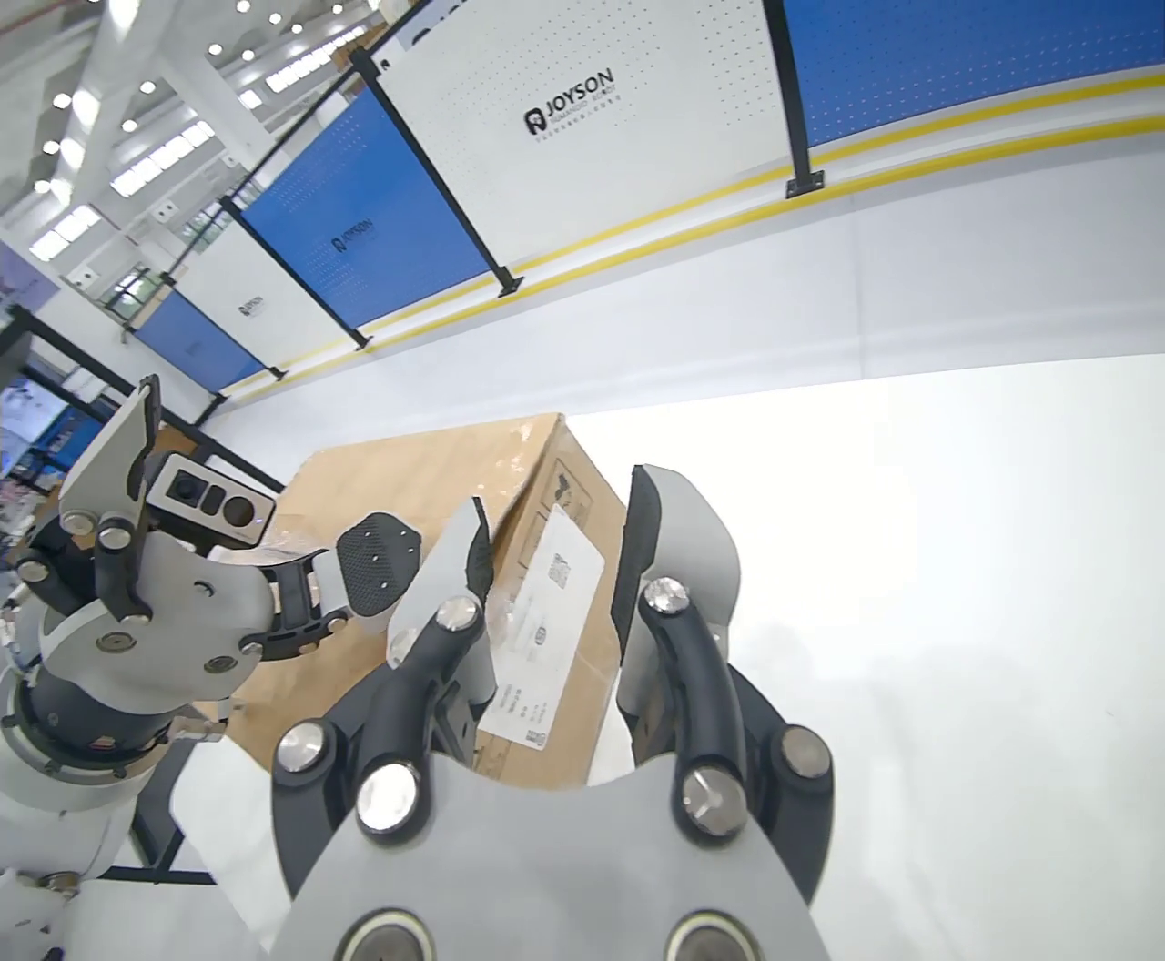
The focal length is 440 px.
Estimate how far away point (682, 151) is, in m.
1.739
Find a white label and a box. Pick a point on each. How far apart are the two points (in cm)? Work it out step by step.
White label: pixel (535, 652), depth ≈ 25.3 cm
Box: pixel (528, 469), depth ≈ 25.6 cm
Gap across the image ≈ 10.4 cm
Depth gap = 25.6 − 25.3 = 0.3 cm
Total distance = √(gap across the image² + depth gap²) = √(10.4² + 0.3²) = 10.4 cm
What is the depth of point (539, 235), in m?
2.190
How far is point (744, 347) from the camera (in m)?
1.325
